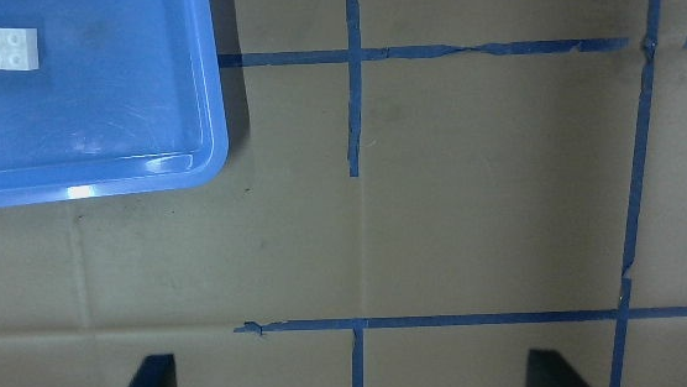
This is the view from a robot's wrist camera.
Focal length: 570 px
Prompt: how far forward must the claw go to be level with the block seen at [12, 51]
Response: 29.6 centimetres

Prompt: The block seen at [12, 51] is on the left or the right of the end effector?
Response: left

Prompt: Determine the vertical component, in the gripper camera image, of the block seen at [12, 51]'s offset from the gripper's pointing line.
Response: up: 11.4 centimetres

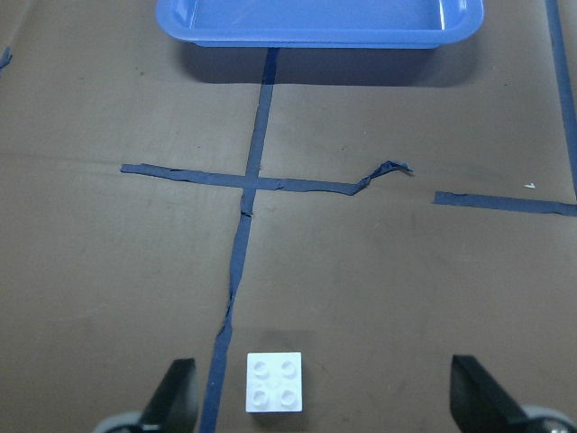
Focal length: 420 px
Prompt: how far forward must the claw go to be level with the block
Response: 8.0 centimetres

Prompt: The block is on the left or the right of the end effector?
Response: left

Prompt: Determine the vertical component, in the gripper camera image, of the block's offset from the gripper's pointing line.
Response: down: 4.1 centimetres

